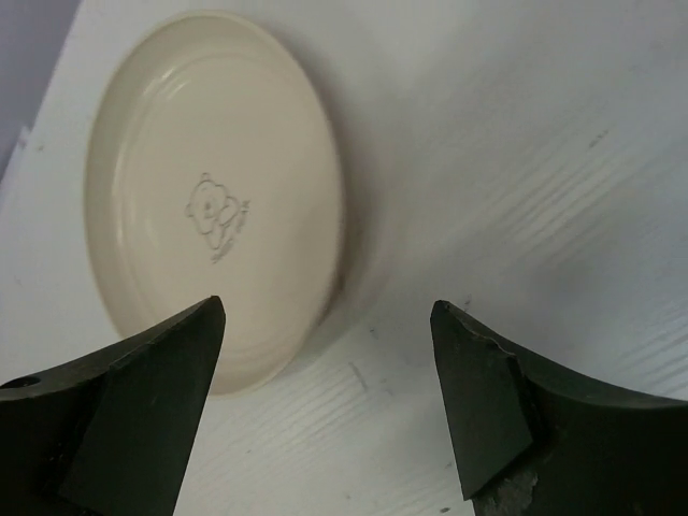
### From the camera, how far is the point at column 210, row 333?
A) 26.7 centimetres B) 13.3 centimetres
B

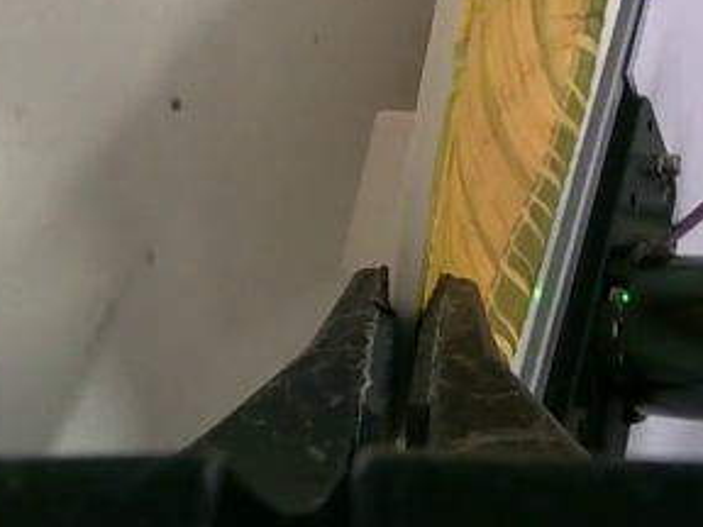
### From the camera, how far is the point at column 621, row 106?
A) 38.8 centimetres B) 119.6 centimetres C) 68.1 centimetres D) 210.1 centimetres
A

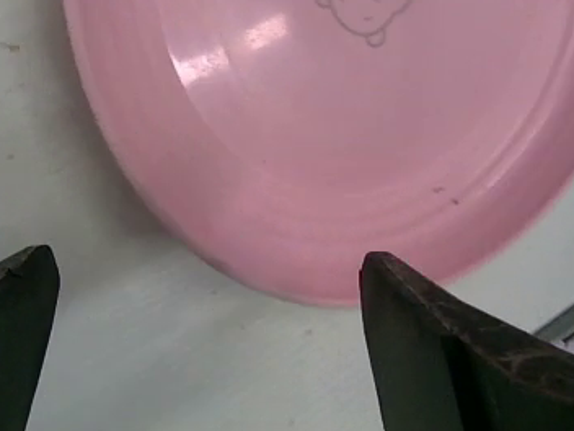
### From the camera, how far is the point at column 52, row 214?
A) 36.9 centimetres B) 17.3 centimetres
B

